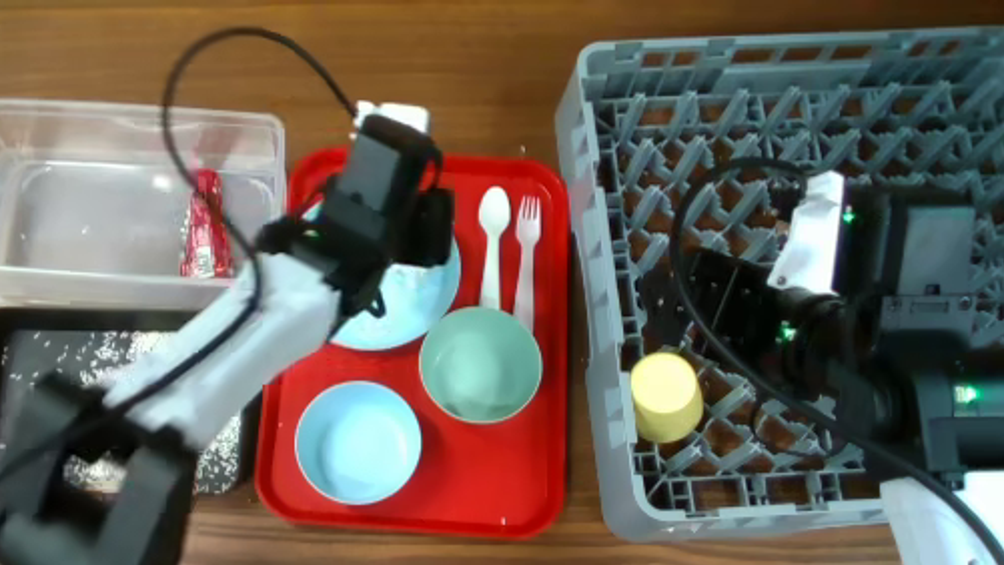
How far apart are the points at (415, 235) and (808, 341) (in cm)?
33.5
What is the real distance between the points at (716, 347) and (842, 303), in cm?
7.8
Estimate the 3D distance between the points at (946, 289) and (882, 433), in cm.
9.0
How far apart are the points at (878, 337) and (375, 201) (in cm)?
32.4
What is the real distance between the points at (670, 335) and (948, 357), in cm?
19.0
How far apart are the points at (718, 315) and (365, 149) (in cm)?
25.7
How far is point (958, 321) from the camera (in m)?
0.47
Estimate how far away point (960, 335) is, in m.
0.48
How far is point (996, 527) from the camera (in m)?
0.41
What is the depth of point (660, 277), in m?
0.65
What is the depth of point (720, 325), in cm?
58.5
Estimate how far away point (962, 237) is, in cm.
46.3
